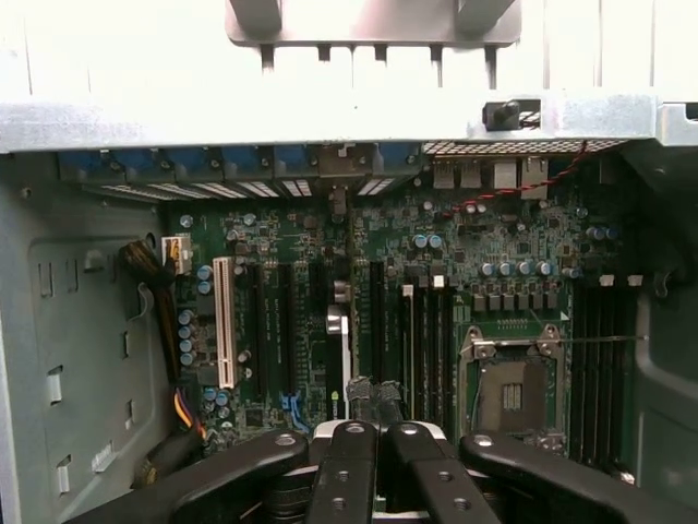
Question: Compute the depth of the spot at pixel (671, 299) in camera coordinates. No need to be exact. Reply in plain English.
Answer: The spot at pixel (671, 299) lies at roughly 11 inches from the camera.

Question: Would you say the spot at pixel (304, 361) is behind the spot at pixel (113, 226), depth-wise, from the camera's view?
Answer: yes

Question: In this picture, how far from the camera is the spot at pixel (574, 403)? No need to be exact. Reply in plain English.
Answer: The spot at pixel (574, 403) appears at a camera distance of 12 inches.

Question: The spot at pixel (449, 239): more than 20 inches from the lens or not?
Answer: no

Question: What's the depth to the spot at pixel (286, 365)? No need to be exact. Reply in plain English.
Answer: The image puts the spot at pixel (286, 365) at a depth of 12 inches.

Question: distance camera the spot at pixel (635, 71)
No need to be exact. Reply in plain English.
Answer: Looking through the camera, the spot at pixel (635, 71) is about 12 inches away.

